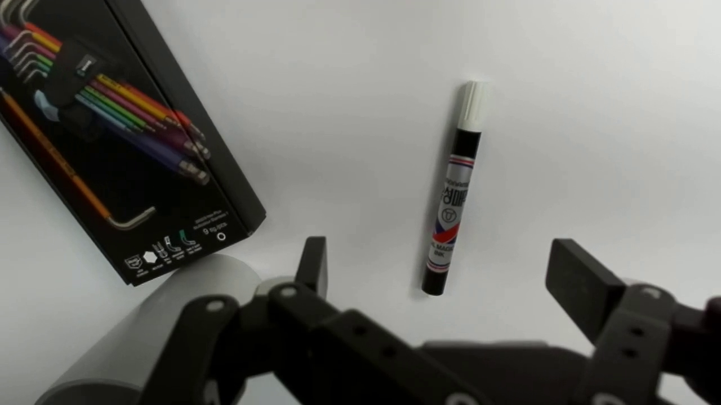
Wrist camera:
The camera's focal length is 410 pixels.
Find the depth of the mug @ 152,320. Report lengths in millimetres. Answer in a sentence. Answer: The mug @ 152,320 sits 221 millimetres from the camera.
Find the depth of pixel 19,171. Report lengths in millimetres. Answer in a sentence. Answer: Pixel 19,171 sits 278 millimetres from the camera.
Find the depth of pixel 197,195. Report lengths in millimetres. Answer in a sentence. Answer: Pixel 197,195 sits 244 millimetres from the camera.
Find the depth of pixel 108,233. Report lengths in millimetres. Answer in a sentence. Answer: Pixel 108,233 sits 256 millimetres from the camera.
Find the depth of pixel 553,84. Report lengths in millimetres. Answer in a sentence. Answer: Pixel 553,84 sits 245 millimetres from the camera.
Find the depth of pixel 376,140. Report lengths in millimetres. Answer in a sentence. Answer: Pixel 376,140 sits 262 millimetres from the camera.
